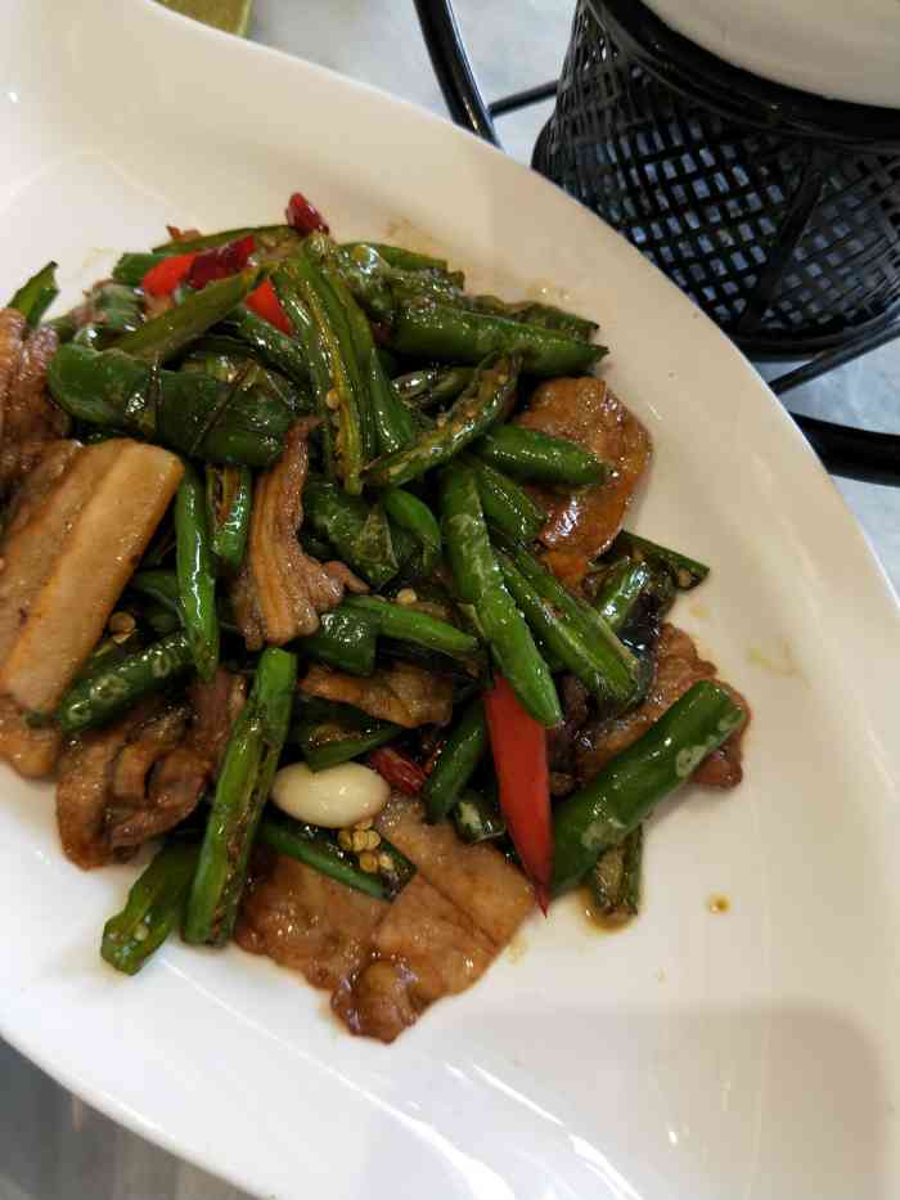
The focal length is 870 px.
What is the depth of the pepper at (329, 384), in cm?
24.6
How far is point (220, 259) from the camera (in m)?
0.268
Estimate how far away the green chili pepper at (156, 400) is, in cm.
23.9
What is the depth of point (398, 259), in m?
0.287
